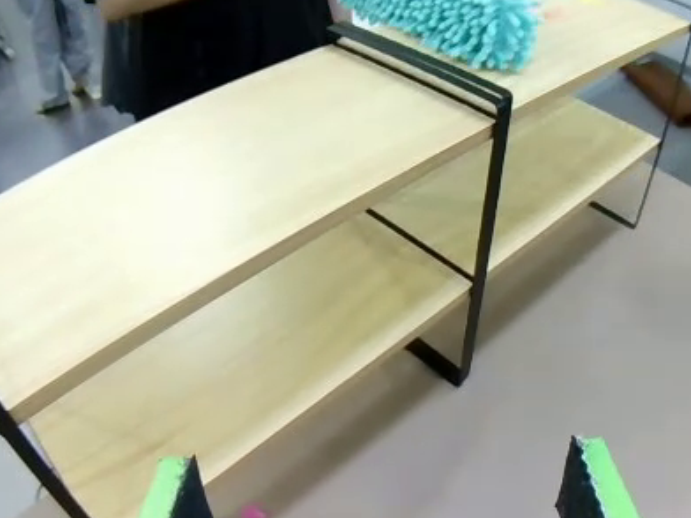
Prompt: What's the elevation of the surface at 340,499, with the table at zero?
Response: 0 millimeters

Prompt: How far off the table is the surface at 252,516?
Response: 0 millimeters

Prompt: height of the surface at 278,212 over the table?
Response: 342 millimeters

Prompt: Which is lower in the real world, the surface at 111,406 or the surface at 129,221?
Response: the surface at 111,406

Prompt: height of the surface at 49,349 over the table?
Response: 342 millimeters

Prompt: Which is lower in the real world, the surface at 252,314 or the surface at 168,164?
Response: the surface at 252,314

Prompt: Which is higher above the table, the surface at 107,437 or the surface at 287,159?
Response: the surface at 287,159

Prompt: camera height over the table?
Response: 587 millimeters

